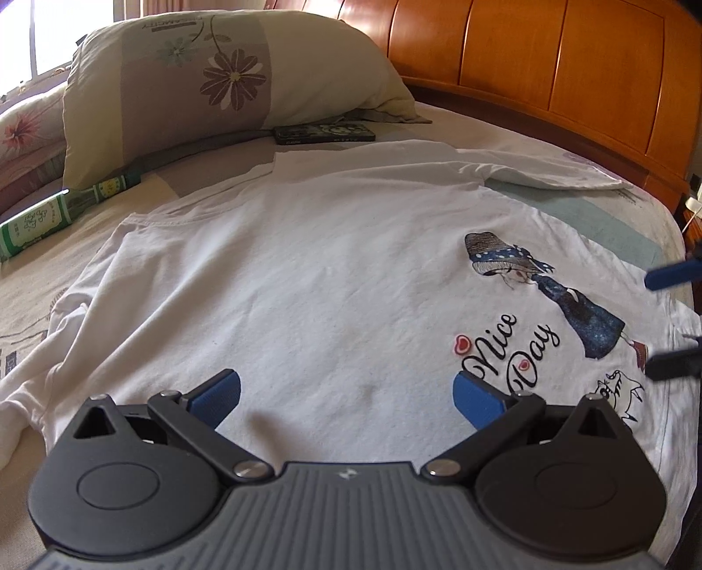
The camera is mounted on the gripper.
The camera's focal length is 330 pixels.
How far is the headboard near <549, 65> from where the picture was taken? Answer in cm. Answer: approximately 51.3 centimeters
What's the additional depth of point <278, 55> compared with point <142, 87>? Answer in cm. Answer: approximately 9.6 centimeters
Measure how far the headboard near <549, 65> and point <349, 445> are from each other. Answer in cm. Answer: approximately 85.6 centimeters
Find the distance between point <229, 187> and the camera. Answer in cm. Answer: approximately 32.9 centimeters
